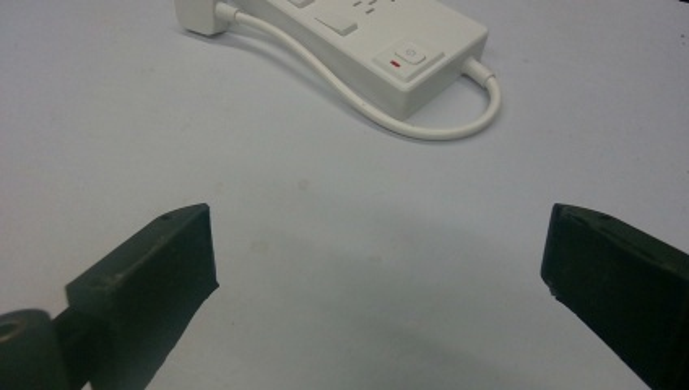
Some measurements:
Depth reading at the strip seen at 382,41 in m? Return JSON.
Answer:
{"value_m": 0.224}
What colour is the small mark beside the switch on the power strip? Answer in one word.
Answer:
Red
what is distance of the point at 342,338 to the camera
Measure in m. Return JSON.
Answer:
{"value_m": 0.154}
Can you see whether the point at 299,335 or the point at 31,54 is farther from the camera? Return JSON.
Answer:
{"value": "point at 31,54"}
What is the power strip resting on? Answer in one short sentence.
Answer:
The power strip is resting on a pale, flat surface.
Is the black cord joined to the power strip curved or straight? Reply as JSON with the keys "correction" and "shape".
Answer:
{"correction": "The cord is white, not black.", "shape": "curved"}
